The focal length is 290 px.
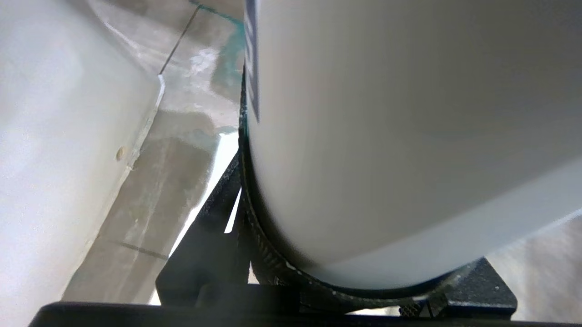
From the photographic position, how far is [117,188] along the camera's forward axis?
1.286ft

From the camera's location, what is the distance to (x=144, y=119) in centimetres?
43.5

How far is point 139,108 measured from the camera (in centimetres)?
41.9
